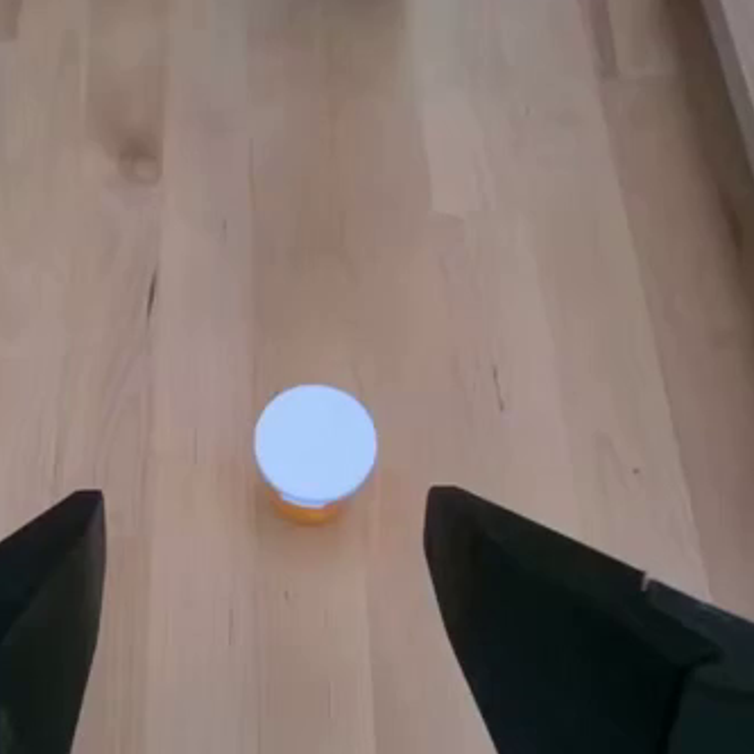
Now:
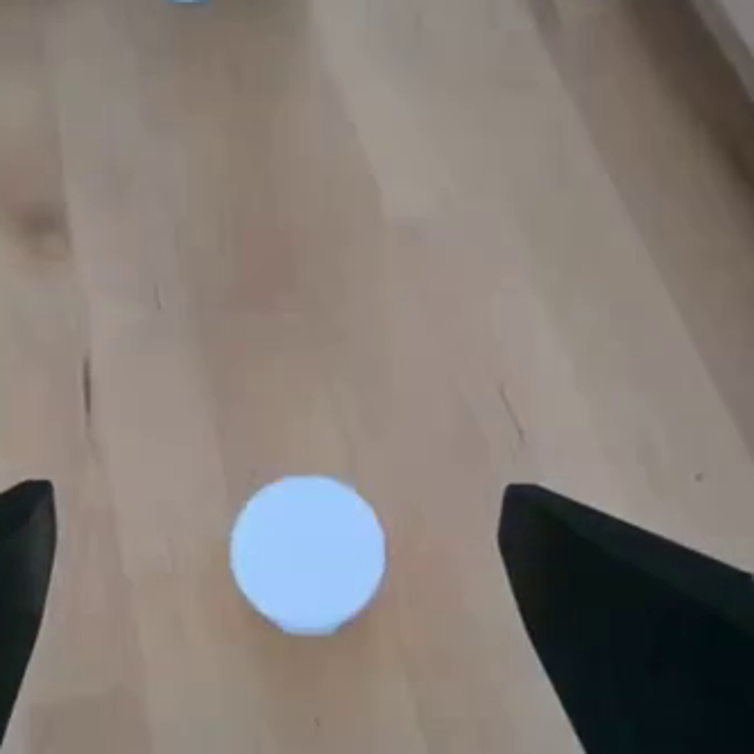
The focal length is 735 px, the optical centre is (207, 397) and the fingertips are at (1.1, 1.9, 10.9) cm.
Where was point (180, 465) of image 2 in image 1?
[217, 369]
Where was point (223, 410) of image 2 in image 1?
[262, 332]
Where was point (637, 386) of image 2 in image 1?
[604, 388]
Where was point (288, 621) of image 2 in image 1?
[287, 491]
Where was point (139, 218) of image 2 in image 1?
[223, 162]
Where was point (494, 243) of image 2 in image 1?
[517, 248]
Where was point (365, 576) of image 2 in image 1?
[359, 466]
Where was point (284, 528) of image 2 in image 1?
[302, 418]
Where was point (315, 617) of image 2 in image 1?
[311, 493]
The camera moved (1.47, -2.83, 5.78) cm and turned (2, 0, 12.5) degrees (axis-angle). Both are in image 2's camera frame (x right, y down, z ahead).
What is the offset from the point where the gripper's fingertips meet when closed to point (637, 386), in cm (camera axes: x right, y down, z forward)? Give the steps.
Match in image 1: (604, 388)
Lens distortion: small
With the camera's turn undone = (604, 388) rotated by (-2, 0, -12.5) degrees = (595, 328)
Parallax in y = 328 - 386 = -58 px
Pixels from centre = 328 - 397 = -69 px
Depth = (focal length * move down - pixels from centre * move ahead) / parallax = (735 * (-2.83) - (-69) * 5.78) / (-58) = (-2080.05 - (-398.82)) / (-58) = -1681.23 / (-58) = 29.0 cm
Right of the camera ≈ 17.2 cm
Down from the camera ≈ -0.4 cm
From the fingertips = (right, down, depth) - fingertips = (17.2, -0.4, 29.0) - (1.1, 1.9, 10.9) = (16.1, -2.3, 18.1) cm
Between the fingers? no
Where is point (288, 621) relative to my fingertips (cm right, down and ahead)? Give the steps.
Match in image 1: (287, 491)
Lens distortion: small
With the camera's turn undone = (287, 491) rotated by (-2, 0, -12.5) degrees = (309, 497)
Parallax in y = 497 - 621 = -124 px
Pixels from centre = 497 - 397 = 100 px
Depth = (focal length * move down - pixels from centre * move ahead) / parallax = (735 * (-2.83) - 100 * 5.78) / (-124) = (-2080.05 - 578) / (-124) = -2658.05 / (-124) = 21.4 cm
Right of the camera = (x - centre x) * depth / focal length = (288 - 207) * 21.4 / 735 = 2.4 cm
Down from the camera = (y - centre y) * depth / focal length = (621 - 397) * 21.4 / 735 = 6.5 cm
From the fingertips = (right, down, depth) - fingertips = (2.4, 6.5, 21.4) - (1.1, 1.9, 10.9) = (1.3, 4.6, 10.5) cm
Between the fingers? no
